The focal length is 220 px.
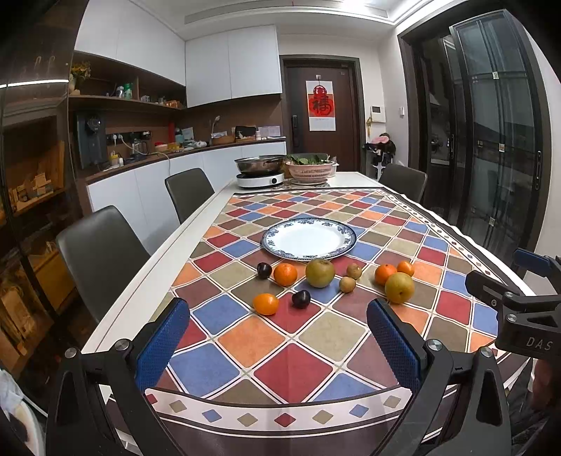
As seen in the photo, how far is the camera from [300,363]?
224mm

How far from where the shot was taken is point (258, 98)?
1.947 meters

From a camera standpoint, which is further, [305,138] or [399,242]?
[305,138]

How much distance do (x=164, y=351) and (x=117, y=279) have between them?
825 mm

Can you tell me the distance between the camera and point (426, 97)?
4.588 ft

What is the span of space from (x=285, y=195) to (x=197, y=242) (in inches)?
18.40

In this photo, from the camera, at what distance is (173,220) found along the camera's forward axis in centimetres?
145.4

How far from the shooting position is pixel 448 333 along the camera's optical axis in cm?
21.3

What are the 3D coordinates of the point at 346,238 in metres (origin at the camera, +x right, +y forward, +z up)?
(0.157, 0.476, 0.000)

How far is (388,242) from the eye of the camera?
0.467 m

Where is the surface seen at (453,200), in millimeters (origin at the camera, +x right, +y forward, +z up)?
(1463, 1340, 321)

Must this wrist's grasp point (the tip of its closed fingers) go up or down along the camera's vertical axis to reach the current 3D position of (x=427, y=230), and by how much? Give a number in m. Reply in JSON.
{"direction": "up", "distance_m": 0.058}

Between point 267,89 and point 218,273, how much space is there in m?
2.061

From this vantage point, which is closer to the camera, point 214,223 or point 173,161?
point 214,223

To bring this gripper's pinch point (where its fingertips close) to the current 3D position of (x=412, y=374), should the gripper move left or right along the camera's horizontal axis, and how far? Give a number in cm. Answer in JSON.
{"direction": "right", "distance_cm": 4.8}

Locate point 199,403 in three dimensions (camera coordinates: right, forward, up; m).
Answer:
(-0.085, 0.173, -0.179)

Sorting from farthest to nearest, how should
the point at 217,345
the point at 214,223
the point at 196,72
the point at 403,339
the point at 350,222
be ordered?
1. the point at 196,72
2. the point at 214,223
3. the point at 350,222
4. the point at 217,345
5. the point at 403,339

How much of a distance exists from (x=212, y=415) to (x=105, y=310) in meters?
0.693

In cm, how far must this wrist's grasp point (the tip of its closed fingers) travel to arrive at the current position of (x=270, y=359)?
15.1

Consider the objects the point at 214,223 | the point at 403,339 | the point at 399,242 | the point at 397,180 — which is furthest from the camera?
the point at 397,180

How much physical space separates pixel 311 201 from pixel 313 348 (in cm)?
61.0

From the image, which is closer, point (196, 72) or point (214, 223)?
point (214, 223)

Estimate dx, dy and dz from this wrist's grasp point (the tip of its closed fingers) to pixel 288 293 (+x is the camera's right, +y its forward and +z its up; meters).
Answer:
(0.017, 0.215, -0.054)

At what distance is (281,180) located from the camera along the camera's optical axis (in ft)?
3.472

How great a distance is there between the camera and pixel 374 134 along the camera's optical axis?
2205 mm

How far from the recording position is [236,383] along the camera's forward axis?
201 mm

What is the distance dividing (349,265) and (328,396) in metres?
0.230
